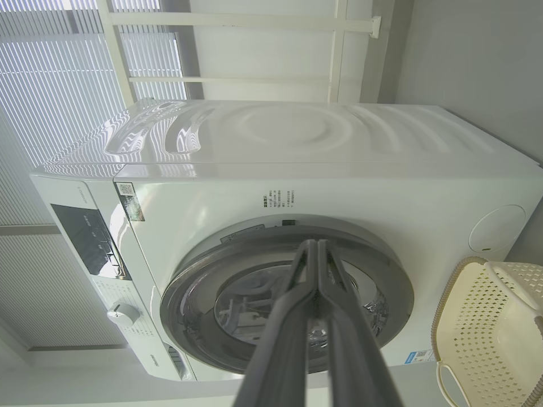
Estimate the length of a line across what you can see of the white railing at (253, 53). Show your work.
Real size: about 86.8 cm
Endpoints: (110, 53), (342, 53)
Apparent size = 342 - 110 = 232 px
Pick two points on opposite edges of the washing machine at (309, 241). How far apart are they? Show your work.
Real size: about 78.2 cm
Endpoints: (65, 239), (512, 243)
Apparent size = sqrt((512 - 65)^2 + (243 - 239)^2) = 447 px
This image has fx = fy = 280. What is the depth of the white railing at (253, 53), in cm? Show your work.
Depth = focal length * real size / apparent size = 280 * 86.8 / 232 = 104.8 cm
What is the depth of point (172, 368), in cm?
67.9
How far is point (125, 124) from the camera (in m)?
0.571
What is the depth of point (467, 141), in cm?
56.1
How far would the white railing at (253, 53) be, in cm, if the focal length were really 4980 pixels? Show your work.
Depth = focal length * real size / apparent size = 4980 * 86.8 / 232 = 1863.2 cm
